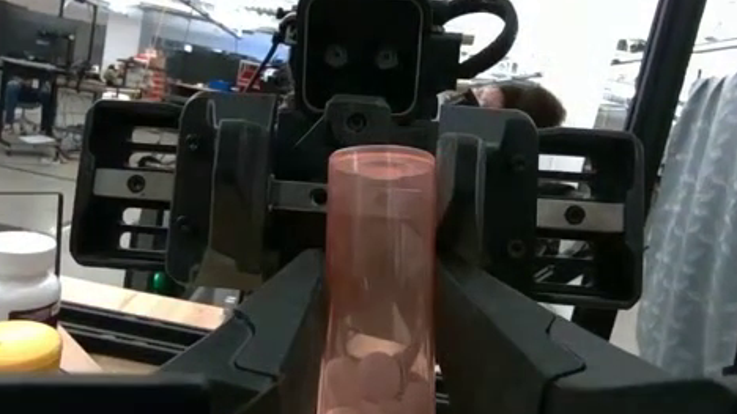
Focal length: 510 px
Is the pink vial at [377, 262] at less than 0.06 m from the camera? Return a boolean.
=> false
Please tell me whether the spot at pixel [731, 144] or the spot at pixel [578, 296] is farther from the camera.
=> the spot at pixel [731, 144]
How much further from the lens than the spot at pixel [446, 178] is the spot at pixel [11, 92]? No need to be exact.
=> roughly 4.5 m
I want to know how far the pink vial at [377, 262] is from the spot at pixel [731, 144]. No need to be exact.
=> roughly 3.1 m
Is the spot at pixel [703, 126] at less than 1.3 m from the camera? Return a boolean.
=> false
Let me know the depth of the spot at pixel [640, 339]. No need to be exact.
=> roughly 3.0 m
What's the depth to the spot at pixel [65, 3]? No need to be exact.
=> roughly 4.7 m
